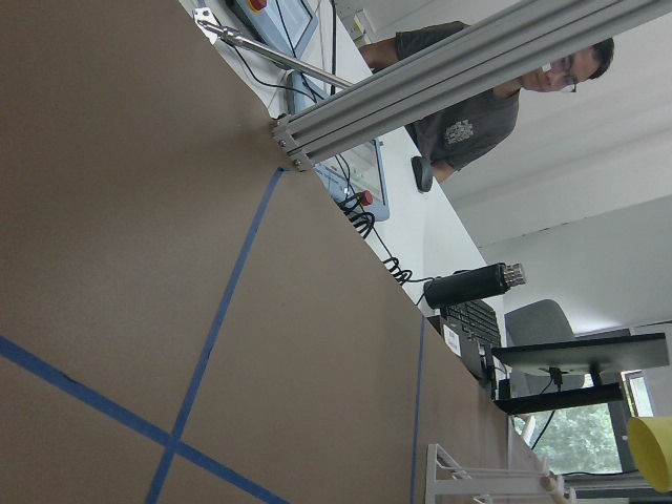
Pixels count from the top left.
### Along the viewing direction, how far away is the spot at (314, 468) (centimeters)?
50.9 cm

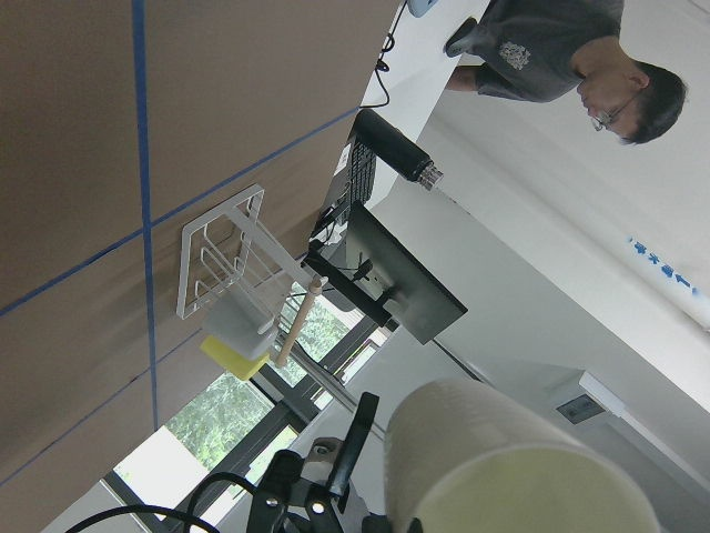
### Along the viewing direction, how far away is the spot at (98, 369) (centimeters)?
72.7 cm

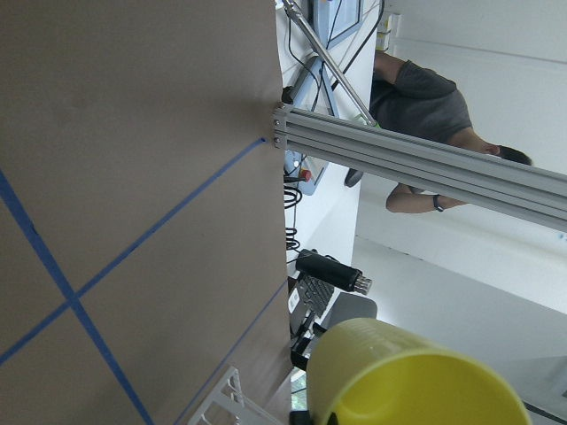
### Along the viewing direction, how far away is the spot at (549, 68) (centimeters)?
207.5 cm

